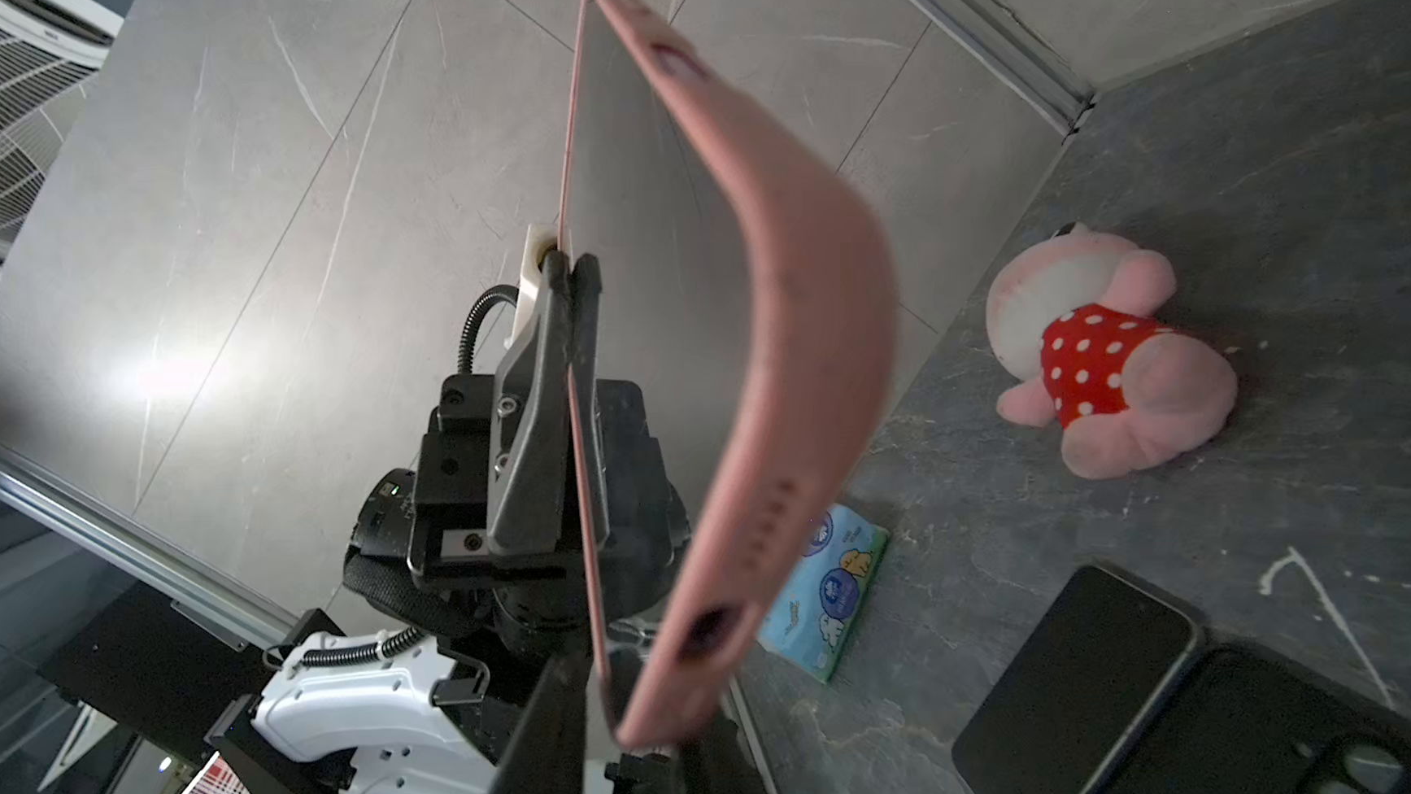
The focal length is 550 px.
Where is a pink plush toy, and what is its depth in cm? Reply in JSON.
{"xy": [1138, 388], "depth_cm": 30.1}
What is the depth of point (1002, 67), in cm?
63.4
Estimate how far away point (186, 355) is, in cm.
64.4
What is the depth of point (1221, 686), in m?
0.258
